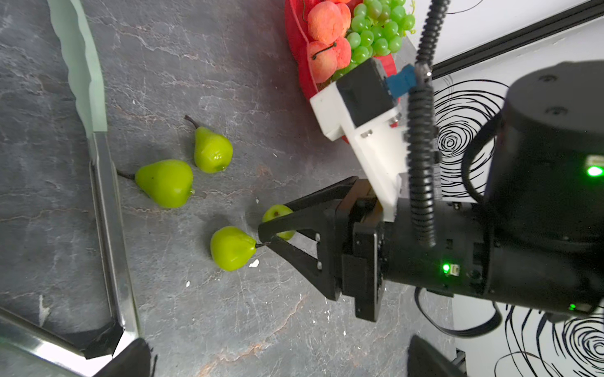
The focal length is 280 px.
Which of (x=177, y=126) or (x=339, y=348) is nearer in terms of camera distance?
(x=177, y=126)

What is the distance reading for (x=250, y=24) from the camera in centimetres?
28.1

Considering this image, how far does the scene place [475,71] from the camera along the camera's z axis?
81.8 cm

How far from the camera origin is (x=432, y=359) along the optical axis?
83 millimetres

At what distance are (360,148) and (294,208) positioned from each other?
0.309ft

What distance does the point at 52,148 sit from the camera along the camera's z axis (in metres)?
0.144

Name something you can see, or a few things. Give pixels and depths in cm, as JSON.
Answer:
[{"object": "red fruit bowl", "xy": [295, 27], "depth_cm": 27.2}]

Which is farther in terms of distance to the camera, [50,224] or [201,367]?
[201,367]

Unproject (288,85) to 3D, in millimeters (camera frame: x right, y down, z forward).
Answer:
(-17, -110, 317)

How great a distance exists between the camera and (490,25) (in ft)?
2.395

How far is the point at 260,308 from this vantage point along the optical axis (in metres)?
0.244

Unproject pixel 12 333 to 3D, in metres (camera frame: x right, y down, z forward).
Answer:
(-0.128, 0.060, 0.111)

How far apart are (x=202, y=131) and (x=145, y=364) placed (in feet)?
0.504

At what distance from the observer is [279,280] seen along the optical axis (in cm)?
26.6

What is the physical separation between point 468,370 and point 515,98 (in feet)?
2.600

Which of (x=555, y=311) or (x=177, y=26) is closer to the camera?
(x=555, y=311)

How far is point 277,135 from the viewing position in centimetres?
29.2

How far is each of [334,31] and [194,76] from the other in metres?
0.181
